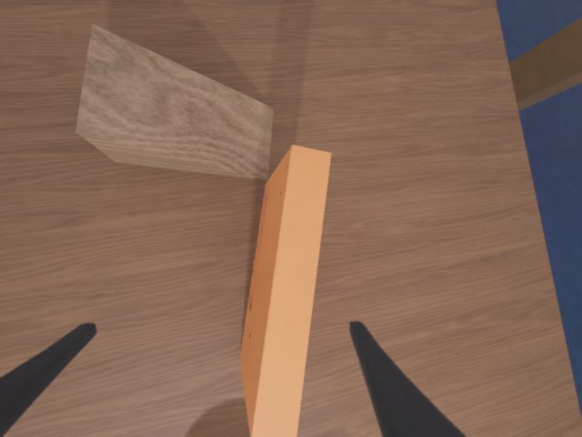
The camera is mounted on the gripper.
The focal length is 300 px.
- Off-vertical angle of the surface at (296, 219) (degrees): 90
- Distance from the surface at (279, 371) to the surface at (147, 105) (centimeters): 27.1
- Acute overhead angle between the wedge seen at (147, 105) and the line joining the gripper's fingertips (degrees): 4
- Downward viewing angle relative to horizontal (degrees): 77
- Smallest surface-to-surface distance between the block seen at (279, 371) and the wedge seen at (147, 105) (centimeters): 0.4
